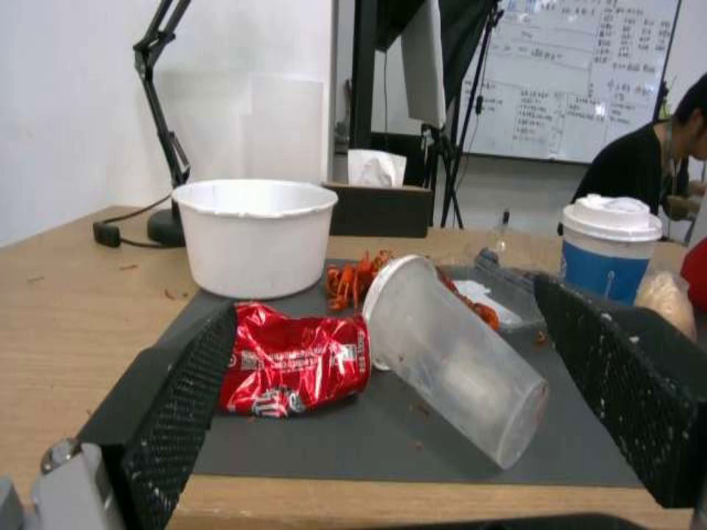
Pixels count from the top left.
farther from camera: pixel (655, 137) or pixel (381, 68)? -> Pixel (381, 68) is further.
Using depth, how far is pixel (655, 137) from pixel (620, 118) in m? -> Roughly 1.14 m.
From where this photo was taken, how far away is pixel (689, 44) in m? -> The camera is 2.44 m from pixel (689, 44).
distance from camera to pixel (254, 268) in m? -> Maybe 0.43 m.
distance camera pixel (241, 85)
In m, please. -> Its depth is about 0.78 m.
